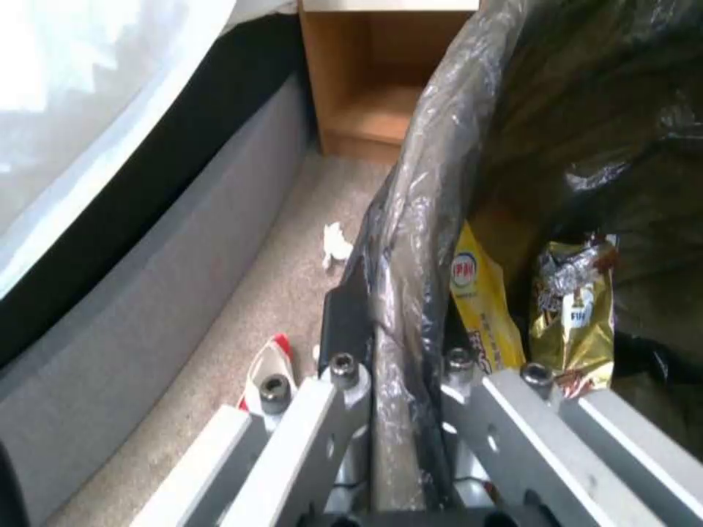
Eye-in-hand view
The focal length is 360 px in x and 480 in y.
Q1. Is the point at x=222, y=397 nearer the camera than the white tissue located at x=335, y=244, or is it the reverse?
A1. The point at x=222, y=397 is nearer the lens.

